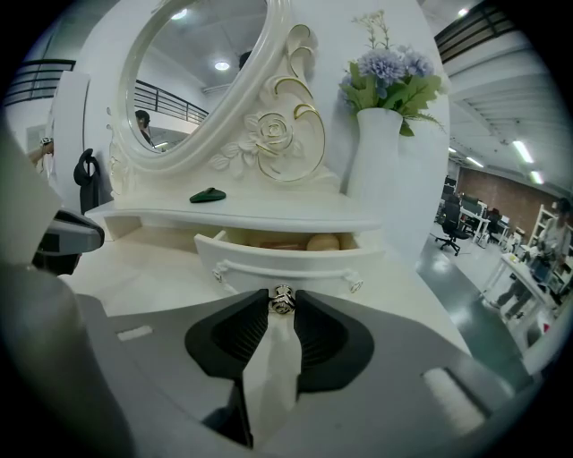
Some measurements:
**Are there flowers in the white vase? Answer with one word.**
Yes

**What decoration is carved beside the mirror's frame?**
A raised rose with leaves and gold-edged scrolls is carved beside the mirror's frame.

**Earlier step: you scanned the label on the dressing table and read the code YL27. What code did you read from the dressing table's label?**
The code was YL27.

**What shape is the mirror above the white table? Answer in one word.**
Oval

**Is the spot at pixel (269, 141) nearer than 30cm to the camera or not? Reply YES or NO.**
YES

